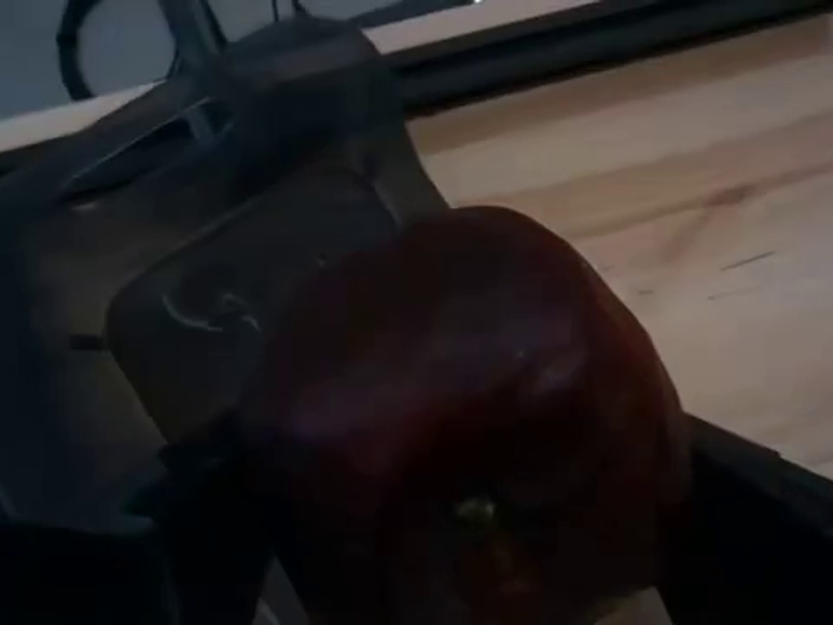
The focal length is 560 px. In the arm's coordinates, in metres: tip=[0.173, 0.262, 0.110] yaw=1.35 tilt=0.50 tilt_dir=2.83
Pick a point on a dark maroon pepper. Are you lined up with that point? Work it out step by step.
Dark maroon pepper: at (472, 408)
Going straight down, the gripper lands at: (458, 416)
Error right in the image ~ -0.004 m
Error up in the image ~ 0.001 m
Image right, in the arm's axes = (cos(yaw), sin(yaw)) = (cos(1.35), sin(1.35)) = (0.219, 0.976)
Image up, in the arm's axes = (-sin(yaw), cos(yaw)) = (-0.976, 0.219)
Move = error right * image right + error up * image up = -0.004 * (0.219, 0.976) + 0.001 * (-0.976, 0.219) = (-0.002, -0.004) m
Target = tip + move = (0.173, 0.262) + (-0.002, -0.004) = (0.171, 0.258) m
Length of the move = sqrt((-0.002)**2 + (-0.004)**2) = 0.004 m
Lined up (within 0.02 m)? 0.004 < 0.02, so yes
